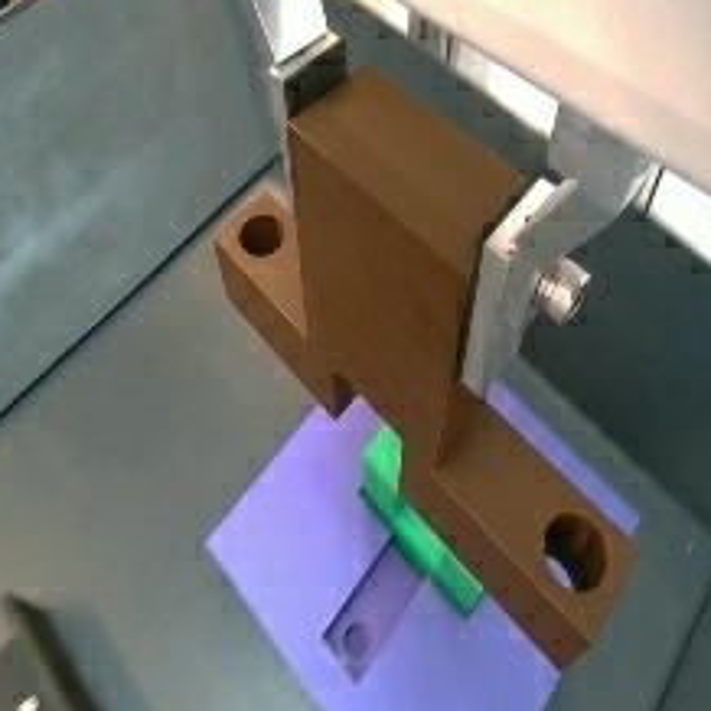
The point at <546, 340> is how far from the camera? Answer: The depth is 46.2 cm.
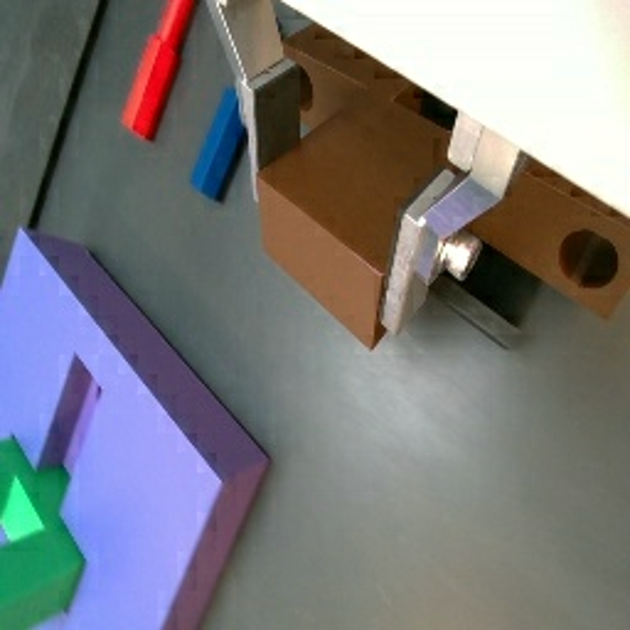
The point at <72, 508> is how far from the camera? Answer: The depth is 25.1 cm.
